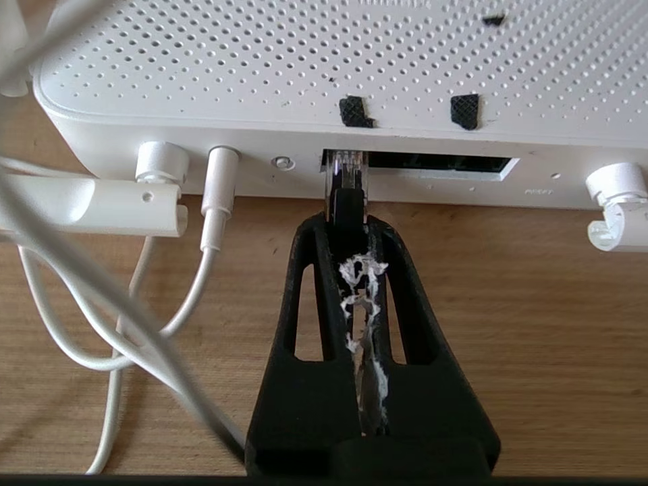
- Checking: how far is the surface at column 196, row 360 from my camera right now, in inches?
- Roughly 4.7 in.
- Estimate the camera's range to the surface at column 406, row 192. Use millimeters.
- Somewhere near 140 mm.
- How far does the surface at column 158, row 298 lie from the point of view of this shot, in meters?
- It's about 0.126 m away.
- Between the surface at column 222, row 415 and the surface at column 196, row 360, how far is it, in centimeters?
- Just about 1.7 cm.
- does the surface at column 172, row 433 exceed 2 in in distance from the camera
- Yes
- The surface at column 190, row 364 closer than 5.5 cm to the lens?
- No
